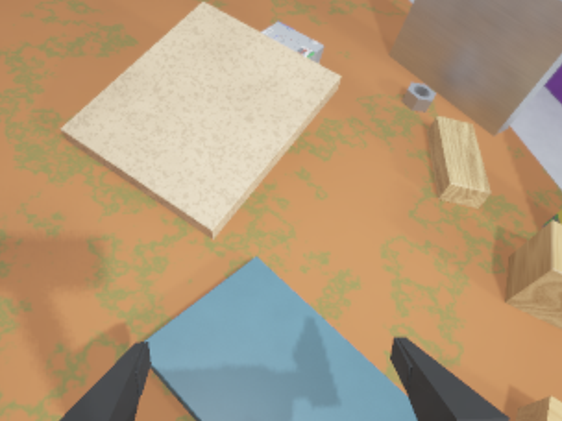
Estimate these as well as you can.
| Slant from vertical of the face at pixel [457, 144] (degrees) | 90 |
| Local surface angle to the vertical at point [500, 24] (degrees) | 0 |
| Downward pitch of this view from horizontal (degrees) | 47 |
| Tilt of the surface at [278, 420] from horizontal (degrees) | 0 |
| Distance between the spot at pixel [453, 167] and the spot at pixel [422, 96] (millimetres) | 101 |
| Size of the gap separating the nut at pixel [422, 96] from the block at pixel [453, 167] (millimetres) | 31 |
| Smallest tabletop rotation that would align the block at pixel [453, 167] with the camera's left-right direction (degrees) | 85 |
